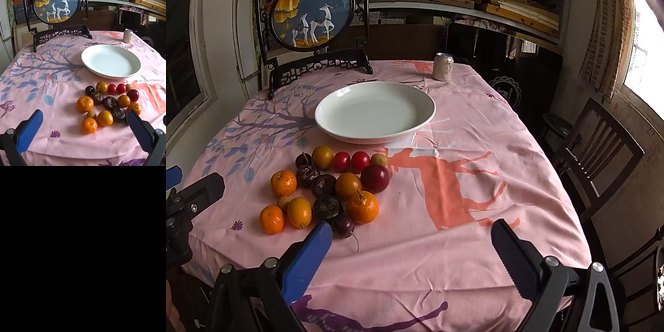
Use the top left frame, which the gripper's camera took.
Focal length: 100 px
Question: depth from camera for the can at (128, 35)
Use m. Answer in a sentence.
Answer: It's 0.572 m away.

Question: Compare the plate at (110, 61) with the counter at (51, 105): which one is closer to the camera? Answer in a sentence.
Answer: The counter sits closer.

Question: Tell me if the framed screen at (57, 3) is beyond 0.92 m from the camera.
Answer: nope

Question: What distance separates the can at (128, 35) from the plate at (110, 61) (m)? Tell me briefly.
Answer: roughly 0.308 m

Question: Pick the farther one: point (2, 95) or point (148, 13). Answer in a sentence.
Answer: It's point (148, 13).

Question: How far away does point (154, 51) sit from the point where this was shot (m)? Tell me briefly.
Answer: 0.513 m or so.

